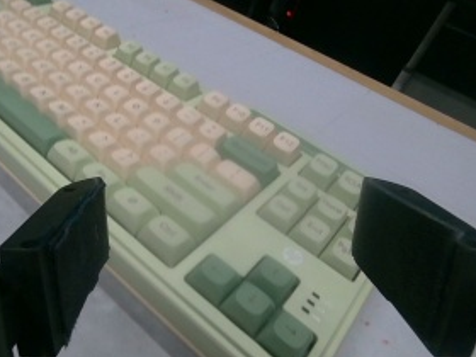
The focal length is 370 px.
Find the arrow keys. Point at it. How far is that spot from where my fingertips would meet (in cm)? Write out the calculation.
Where the fingertips would meet: pixel (230, 211), depth: about 11.2 cm
Arrow keys: pixel (254, 306), depth: about 14.9 cm
Ahead = object depth - fingertip depth = 14.9 - 11.2 = 3.7 cm
Right of the fingertips: about 1.2 cm
Down from the fingertips: about 4.0 cm
Total distance = sqrt(ahead^2 + right^2 + down^2) = sqrt(3.7^2 + 1.2^2 + 4.0^2) = 5.6 cm
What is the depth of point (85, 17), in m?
0.300
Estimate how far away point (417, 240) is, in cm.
7.9
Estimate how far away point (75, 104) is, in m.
0.230
